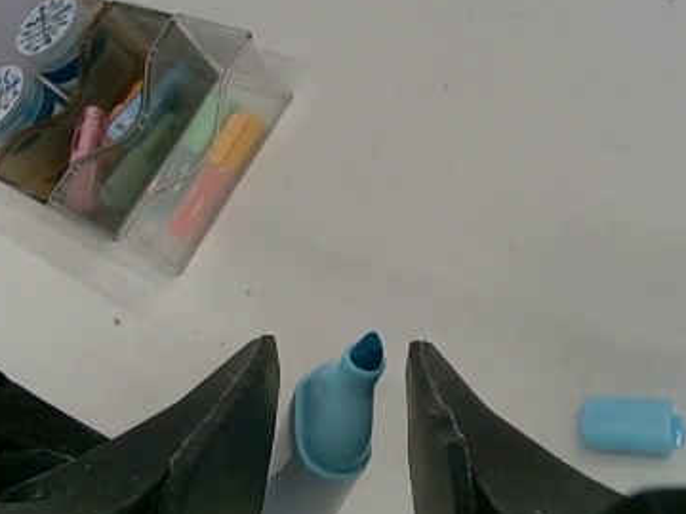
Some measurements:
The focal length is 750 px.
Operator: Guess how far the spot at (319, 223) is from the lens.
Robot: About 476 mm.
Operator: What is the depth value of the spot at (151, 296)?
Robot: About 516 mm.
Operator: For this image, determine the depth of the spot at (319, 31).
Robot: About 555 mm.
Operator: Estimate depth: the spot at (235, 427).
Robot: About 105 mm.
Operator: Can you tell how far the spot at (86, 309) is from the camera?
Robot: About 539 mm.
Operator: From this vantage point, how far off is the spot at (174, 448)?
Robot: About 90 mm.
